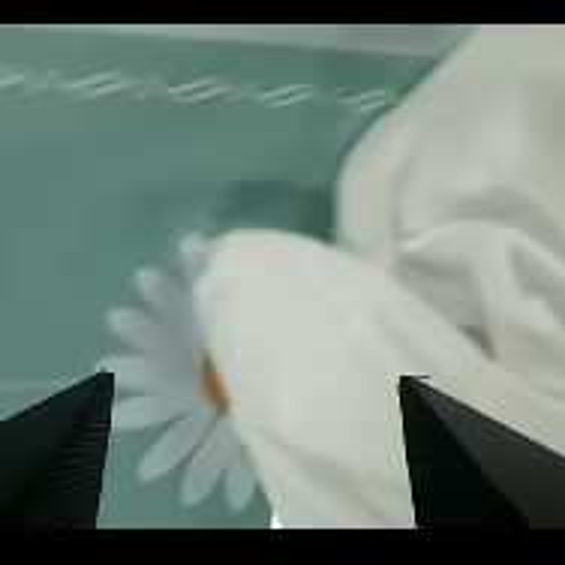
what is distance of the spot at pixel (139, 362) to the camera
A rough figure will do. 27 centimeters
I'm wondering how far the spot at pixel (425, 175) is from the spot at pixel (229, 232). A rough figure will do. 9 centimeters
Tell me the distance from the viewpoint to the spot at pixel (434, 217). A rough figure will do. 31 centimeters
